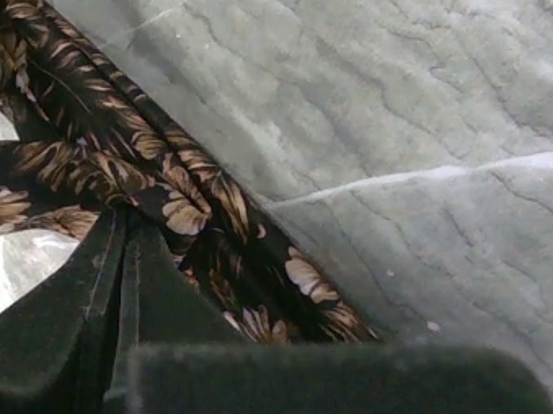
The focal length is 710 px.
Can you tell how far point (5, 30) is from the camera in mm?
roughly 140 millimetres

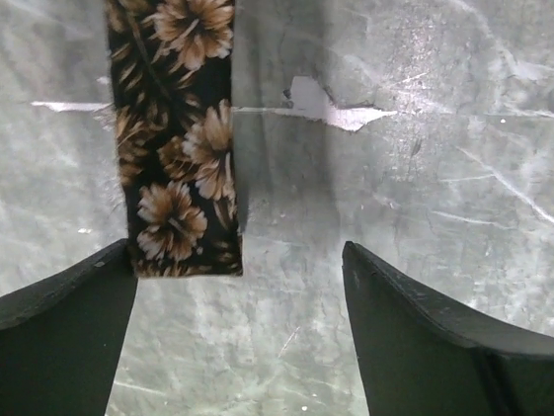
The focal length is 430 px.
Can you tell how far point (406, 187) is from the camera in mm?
roughly 153 millimetres

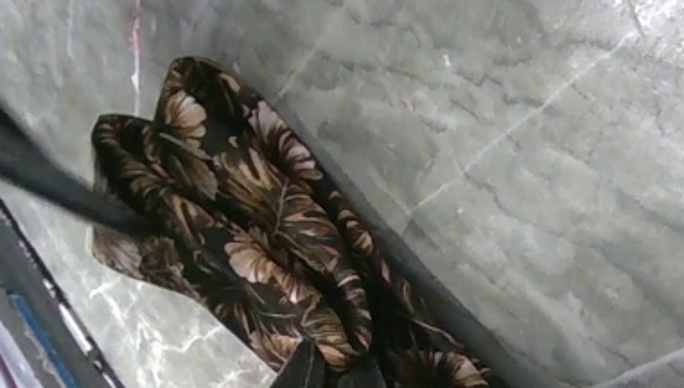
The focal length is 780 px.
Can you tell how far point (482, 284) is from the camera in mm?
roughly 131 millimetres

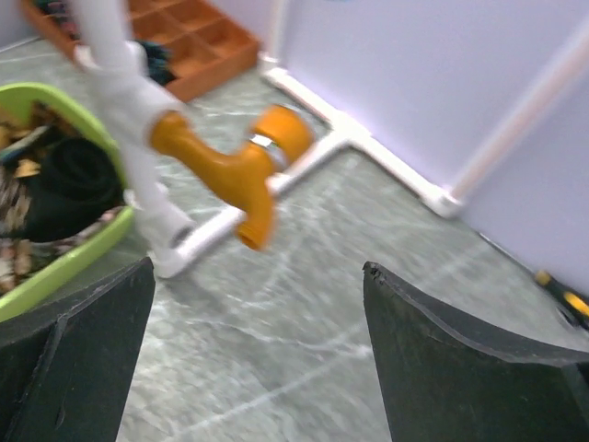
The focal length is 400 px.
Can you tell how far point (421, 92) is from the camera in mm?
roughly 556 millimetres

